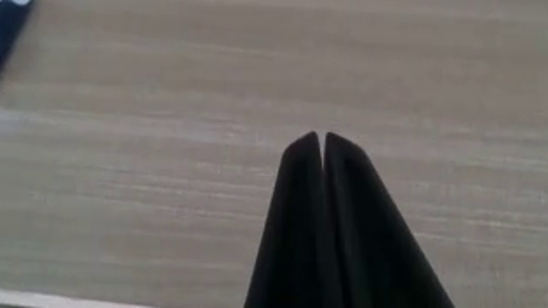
The distance from the camera to the surface at (507, 70) is 437 mm.
The distance from the camera to the surface at (477, 66) is 439 mm.
The distance from the camera to the surface at (150, 100) is 425 mm.
The distance from the camera to the surface at (119, 159) is 397 mm.
The distance from the camera to the surface at (423, 220) is 369 mm.
